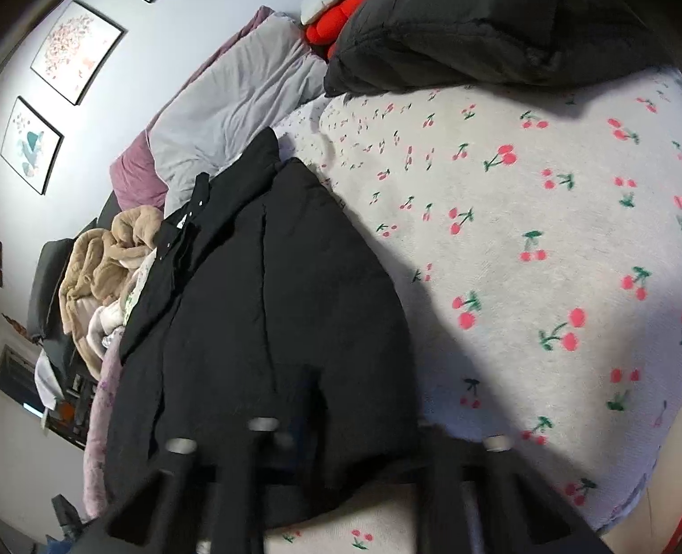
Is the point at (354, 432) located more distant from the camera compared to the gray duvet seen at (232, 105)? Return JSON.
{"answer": false}
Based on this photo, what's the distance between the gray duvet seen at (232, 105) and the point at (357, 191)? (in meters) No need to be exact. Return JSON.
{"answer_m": 0.87}
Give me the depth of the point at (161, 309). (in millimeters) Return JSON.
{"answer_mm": 461}
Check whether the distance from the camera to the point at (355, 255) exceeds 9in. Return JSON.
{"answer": false}
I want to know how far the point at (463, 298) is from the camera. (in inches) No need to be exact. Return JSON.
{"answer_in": 4}
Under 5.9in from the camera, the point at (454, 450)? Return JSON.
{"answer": true}
